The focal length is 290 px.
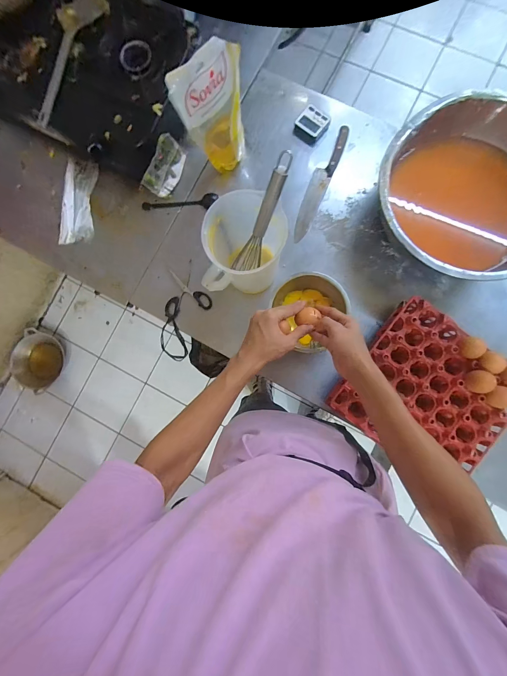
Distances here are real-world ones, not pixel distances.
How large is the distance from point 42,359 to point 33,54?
1.506 m

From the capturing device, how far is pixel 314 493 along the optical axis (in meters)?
0.334

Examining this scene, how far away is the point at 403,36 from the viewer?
1.737 meters

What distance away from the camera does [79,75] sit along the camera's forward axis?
648mm

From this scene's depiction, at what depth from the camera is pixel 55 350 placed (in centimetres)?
172.4

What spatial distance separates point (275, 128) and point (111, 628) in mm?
903

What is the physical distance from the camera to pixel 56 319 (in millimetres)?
1696

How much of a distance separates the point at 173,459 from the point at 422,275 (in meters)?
0.663

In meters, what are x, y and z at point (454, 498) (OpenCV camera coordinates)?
(0.251, 0.200, 0.359)

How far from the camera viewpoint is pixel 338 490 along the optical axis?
35.9 cm

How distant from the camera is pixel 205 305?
0.714m

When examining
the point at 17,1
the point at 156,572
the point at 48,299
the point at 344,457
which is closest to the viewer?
the point at 156,572

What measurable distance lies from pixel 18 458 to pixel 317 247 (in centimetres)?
208.0

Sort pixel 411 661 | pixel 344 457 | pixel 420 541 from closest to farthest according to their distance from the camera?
pixel 411 661
pixel 420 541
pixel 344 457

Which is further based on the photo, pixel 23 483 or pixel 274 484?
pixel 23 483

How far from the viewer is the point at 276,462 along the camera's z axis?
0.382 meters

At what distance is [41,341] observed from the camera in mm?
1661

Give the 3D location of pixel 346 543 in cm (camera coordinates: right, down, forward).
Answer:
(8.7, 19.2, 26.8)

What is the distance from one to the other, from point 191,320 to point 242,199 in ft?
1.015

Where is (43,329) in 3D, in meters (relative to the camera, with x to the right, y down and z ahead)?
(-1.225, -0.049, 1.676)

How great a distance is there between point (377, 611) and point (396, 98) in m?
2.218

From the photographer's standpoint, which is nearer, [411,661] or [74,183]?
[411,661]

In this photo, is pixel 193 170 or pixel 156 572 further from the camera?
pixel 193 170
